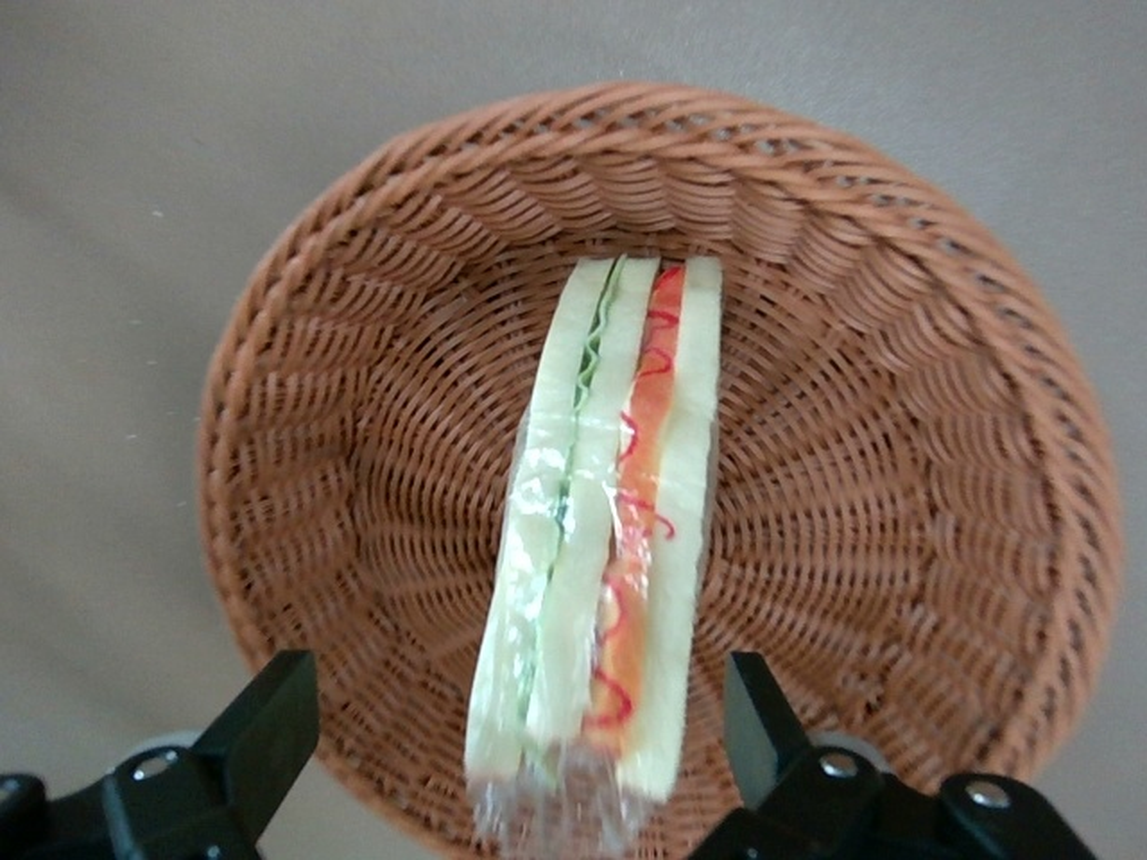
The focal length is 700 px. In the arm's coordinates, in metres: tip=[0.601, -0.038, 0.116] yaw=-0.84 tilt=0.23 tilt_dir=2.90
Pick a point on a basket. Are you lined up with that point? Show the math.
Basket: pixel (323, 448)
Where the gripper would land: (526, 661)
Offset right in the image: about -0.103 m
Offset up in the image: about 0.018 m
Image right, in the arm's axes = (cos(yaw), sin(yaw)) = (cos(-0.84), sin(-0.84)) = (0.667, -0.745)
Image up, in the arm's axes = (-sin(yaw), cos(yaw)) = (0.745, 0.667)
Move = offset right * image right + offset up * image up = -0.103 * (0.667, -0.745) + 0.018 * (0.745, 0.667) = (-0.055, 0.089) m
Goal = tip + move = (0.601, -0.038) + (-0.055, 0.089) = (0.546, 0.051) m
Length of the move = sqrt((-0.055)^2 + 0.089^2) = 0.105 m
Lined up (within 0.02 m)? 0.105 >= 0.02, so no
